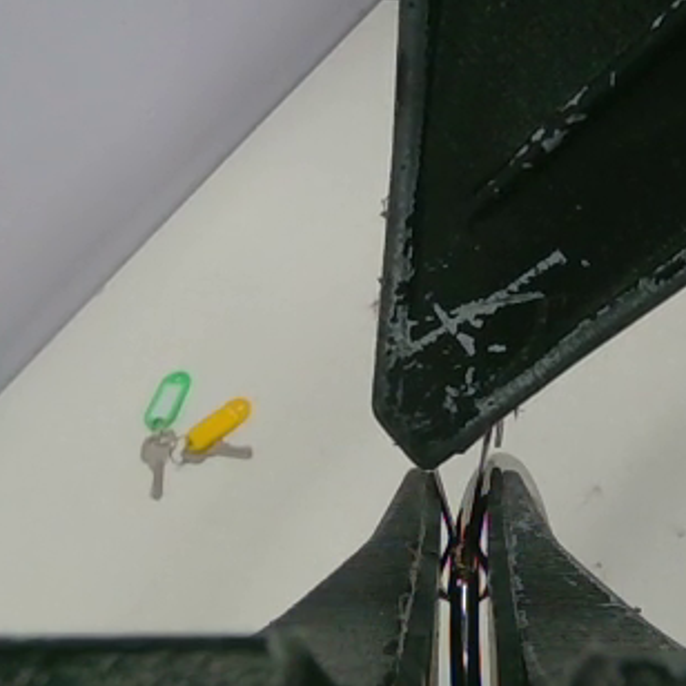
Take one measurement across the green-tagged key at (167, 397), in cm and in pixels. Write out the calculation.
Actual size ≈ 4.8 cm
Edges: (155, 431), (179, 369)
Size in pixels = √((179 - 155)² + (431 - 369)²) = 66 px
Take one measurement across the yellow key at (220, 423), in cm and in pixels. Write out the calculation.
Actual size ≈ 4.8 cm
Edges: (188, 447), (249, 402)
Size in pixels = √((249 - 188)² + (447 - 402)²) = 76 px
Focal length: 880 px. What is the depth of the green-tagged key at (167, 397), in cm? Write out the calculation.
Distance from the camera = focal length · actual size / size in pixels = 880 · 4.8 / 66 = 64.0 cm
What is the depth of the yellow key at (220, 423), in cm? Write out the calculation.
Distance from the camera = focal length · actual size / size in pixels = 880 · 4.8 / 76 = 55.6 cm
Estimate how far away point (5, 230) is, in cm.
66.0
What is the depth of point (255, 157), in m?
0.753
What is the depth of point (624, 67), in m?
0.102
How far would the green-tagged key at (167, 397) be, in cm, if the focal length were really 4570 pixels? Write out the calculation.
Distance from the camera = focal length · actual size / size in pixels = 4570 · 4.8 / 66 = 332.4 cm
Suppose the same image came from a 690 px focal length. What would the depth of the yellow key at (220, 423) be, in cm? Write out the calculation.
Distance from the camera = focal length · actual size / size in pixels = 690 · 4.8 / 76 = 43.6 cm
